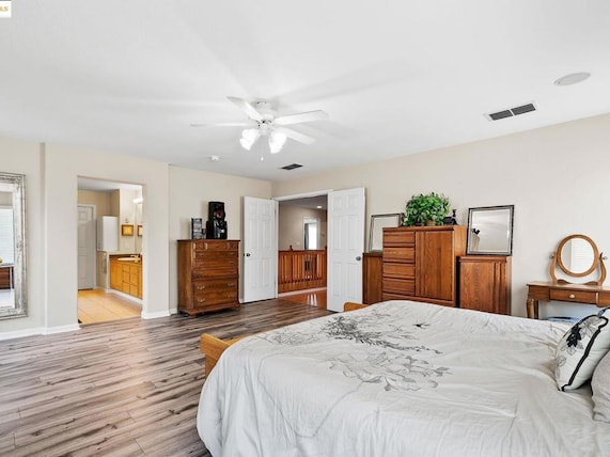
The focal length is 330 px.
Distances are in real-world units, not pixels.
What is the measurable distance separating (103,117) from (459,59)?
337 centimetres

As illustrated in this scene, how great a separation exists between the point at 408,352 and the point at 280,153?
367cm

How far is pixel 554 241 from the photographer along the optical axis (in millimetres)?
3642

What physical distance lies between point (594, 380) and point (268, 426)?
4.15 ft

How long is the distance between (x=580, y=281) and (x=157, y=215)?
565cm

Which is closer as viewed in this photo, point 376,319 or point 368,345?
point 368,345

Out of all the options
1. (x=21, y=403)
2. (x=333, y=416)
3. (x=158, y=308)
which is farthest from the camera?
(x=158, y=308)

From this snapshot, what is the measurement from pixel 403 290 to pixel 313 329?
8.42 feet

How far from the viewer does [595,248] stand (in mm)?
3379

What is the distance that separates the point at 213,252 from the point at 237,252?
0.50 m

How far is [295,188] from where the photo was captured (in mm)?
6623

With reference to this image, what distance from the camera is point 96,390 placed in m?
2.71

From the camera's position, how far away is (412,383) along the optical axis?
132 cm

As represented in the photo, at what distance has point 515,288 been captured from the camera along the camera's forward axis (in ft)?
12.7

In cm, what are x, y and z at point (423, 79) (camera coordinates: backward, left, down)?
(-259, -94, -118)

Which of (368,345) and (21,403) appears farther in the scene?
(21,403)

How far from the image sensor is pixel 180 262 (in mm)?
5613

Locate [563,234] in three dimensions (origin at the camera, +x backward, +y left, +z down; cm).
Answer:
(-359, -281, 6)

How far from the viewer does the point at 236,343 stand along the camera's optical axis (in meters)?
1.85

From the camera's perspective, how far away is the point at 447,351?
5.62 feet

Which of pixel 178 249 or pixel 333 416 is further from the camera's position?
pixel 178 249

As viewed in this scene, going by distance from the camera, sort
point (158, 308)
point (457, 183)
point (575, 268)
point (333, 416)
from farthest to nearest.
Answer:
point (158, 308) > point (457, 183) > point (575, 268) > point (333, 416)

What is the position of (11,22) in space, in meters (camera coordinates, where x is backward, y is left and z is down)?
(-1.88, 1.72, -1.21)
